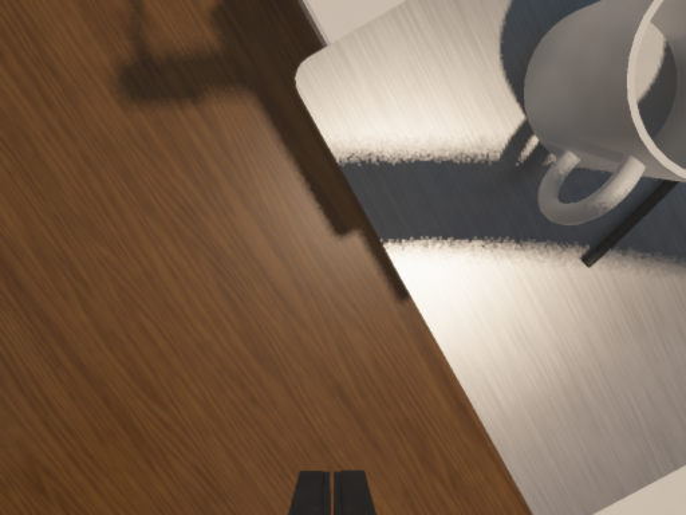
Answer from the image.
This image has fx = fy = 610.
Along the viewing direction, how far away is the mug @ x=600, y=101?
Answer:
254 mm.
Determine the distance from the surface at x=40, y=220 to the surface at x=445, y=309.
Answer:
982 mm.
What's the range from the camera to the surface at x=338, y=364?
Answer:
1217 mm.
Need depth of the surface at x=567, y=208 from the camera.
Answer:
276 mm.
